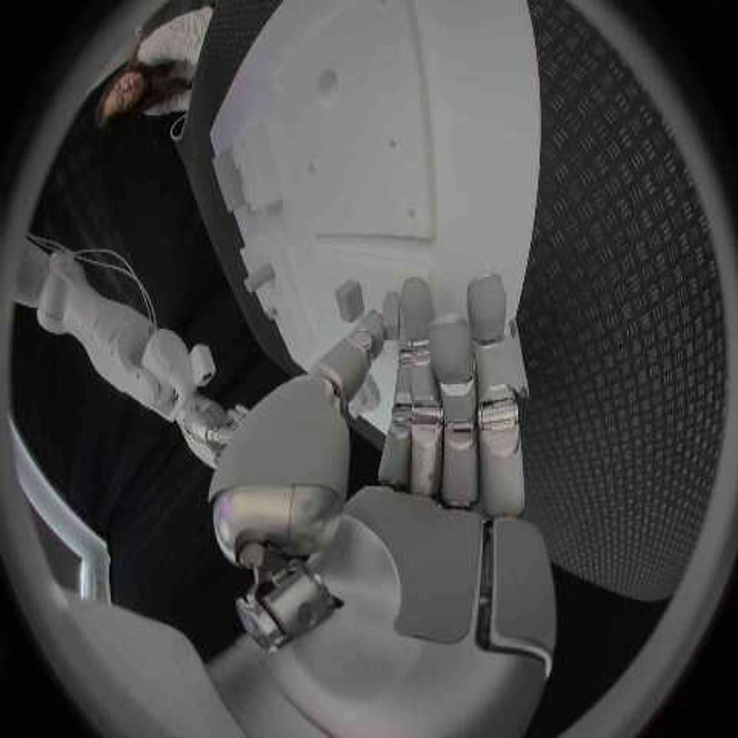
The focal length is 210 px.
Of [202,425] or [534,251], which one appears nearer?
[534,251]

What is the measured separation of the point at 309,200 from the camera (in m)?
0.137

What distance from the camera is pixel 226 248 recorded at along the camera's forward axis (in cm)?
38.0

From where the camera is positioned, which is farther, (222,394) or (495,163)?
(222,394)

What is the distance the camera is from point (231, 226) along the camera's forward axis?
0.980ft

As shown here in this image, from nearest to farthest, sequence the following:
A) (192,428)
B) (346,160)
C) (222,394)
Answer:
1. (346,160)
2. (192,428)
3. (222,394)

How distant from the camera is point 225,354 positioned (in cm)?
101.4

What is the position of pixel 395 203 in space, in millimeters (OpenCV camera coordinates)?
(13, -72, 99)

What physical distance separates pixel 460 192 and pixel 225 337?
1235 millimetres

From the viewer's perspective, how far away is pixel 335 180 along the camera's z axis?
0.114 m

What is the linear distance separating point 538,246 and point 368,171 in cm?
9.5

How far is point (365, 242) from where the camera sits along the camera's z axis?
0.445 ft

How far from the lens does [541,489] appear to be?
145 mm

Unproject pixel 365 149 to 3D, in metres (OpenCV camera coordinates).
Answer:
(-0.004, -0.096, 0.090)

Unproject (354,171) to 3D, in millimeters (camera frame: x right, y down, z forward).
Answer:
(-10, -93, 102)

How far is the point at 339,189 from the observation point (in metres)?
0.116

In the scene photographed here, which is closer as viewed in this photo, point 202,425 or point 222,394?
point 202,425

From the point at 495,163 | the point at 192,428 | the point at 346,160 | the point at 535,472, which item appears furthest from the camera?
the point at 192,428

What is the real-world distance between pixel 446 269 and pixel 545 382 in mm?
84

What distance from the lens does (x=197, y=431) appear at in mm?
254

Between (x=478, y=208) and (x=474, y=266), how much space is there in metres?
0.025

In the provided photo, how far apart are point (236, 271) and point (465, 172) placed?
0.524 m

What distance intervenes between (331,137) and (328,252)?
0.254 feet
